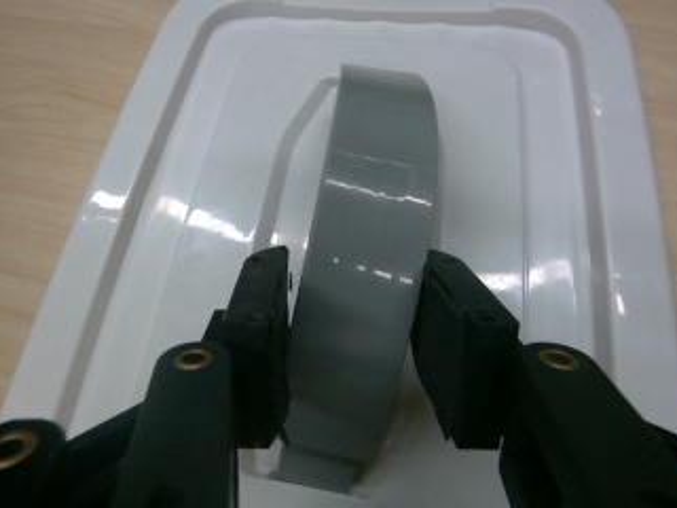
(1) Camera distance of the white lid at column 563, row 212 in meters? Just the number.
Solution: 0.146
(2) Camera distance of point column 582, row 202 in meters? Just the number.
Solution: 0.148
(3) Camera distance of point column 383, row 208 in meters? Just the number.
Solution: 0.090
